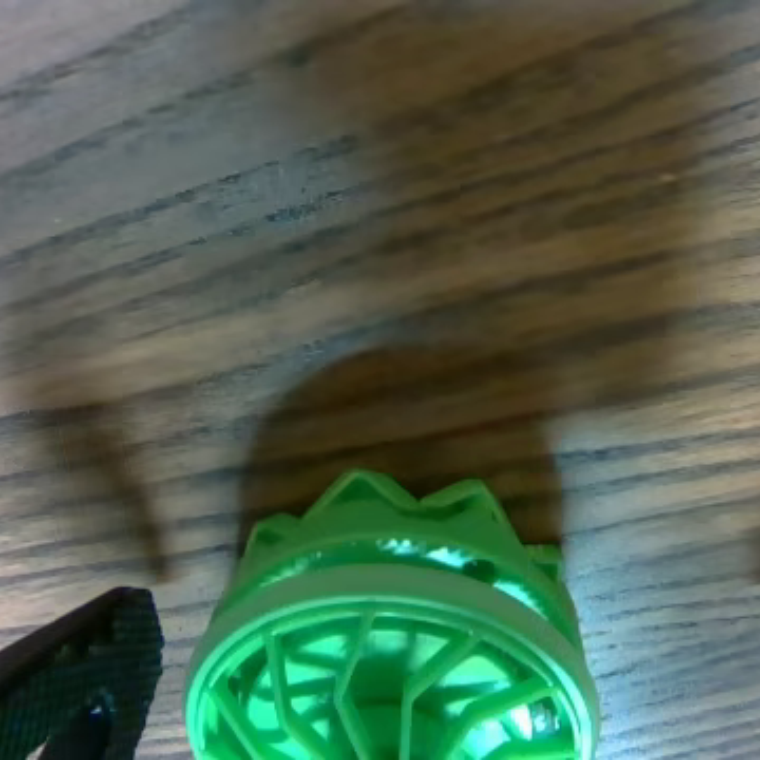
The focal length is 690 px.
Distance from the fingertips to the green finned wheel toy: 2.0 centimetres.
